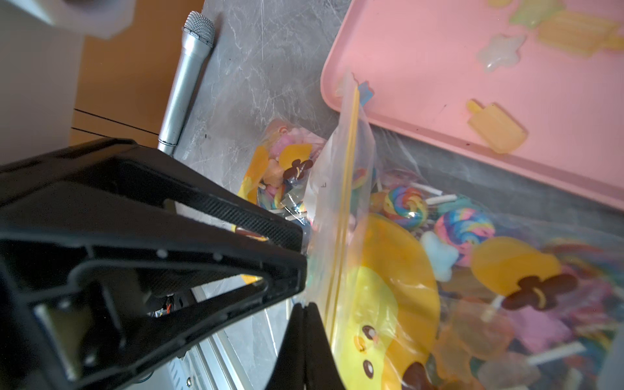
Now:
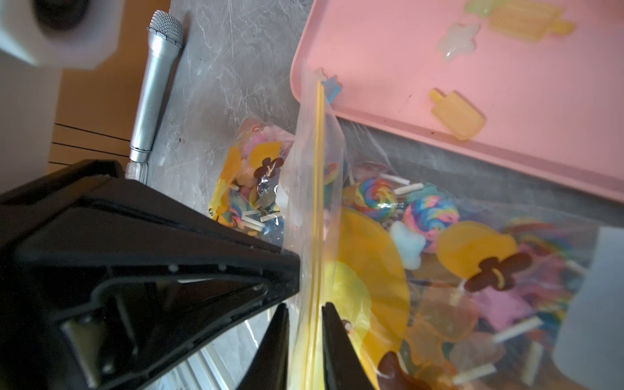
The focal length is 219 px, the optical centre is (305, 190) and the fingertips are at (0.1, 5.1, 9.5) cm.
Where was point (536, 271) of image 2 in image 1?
[580, 294]
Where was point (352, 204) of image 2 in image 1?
[380, 210]
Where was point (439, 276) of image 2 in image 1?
[472, 290]
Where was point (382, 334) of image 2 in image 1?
[408, 344]
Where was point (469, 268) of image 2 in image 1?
[507, 286]
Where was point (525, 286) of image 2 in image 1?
[566, 308]
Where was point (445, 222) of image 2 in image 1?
[479, 236]
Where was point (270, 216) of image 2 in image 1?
[296, 216]
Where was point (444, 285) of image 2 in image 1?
[476, 300]
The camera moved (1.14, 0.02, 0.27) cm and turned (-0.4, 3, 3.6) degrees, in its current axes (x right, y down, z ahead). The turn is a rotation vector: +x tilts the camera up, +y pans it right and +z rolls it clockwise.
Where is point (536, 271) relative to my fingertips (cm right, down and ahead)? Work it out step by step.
Match in image 1: (580, 294)
Lens distortion: small
Without the rotation = (580, 294) rotated by (0.4, -3, -3.6) degrees = (557, 270)
Disparity in x = 557 − 536 = 21 px
Pixels from centre = 557 − 305 = 252 px
Depth = (focal length × move right − pixels from centre × move ahead) ÷ disparity = (219 × 1.14 − 252 × 0.27) ÷ 21 = (249.66 − 68.04) ÷ 21 = 181.62 ÷ 21 = 8.6 cm
Right of the camera ≈ 9.1 cm
Down from the camera ≈ 3.0 cm
Offset = (right, down, depth) − fingertips = (9.1, 3.0, 8.6) − (0.1, 5.1, 9.5) = (9.0, -2.1, -0.9) cm
Between the fingers? no
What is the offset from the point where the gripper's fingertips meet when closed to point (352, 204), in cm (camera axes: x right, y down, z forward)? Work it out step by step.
Match in image 1: (380, 210)
Lens distortion: small
Without the rotation = (380, 210) rotated by (0.4, -3, -3.6) degrees = (368, 204)
Disparity in x = 368 − 352 = 16 px
Pixels from centre = 368 − 305 = 63 px
Depth = (focal length × move right − pixels from centre × move ahead) ÷ disparity = (219 × 1.14 − 63 × 0.27) ÷ 16 = (249.66 − 17.01) ÷ 16 = 232.65 ÷ 16 = 14.5 cm
Right of the camera = (x − centre x) × depth ÷ focal length = (352 − 305) × 14.5 ÷ 219 = 3.1 cm
Down from the camera = (y − centre y) × depth ÷ focal length = (204 − 190) × 14.5 ÷ 219 = 0.9 cm
Offset = (right, down, depth) − fingertips = (3.1, 0.9, 14.5) − (0.1, 5.1, 9.5) = (3.0, -4.2, 5.0) cm
Between the fingers? no
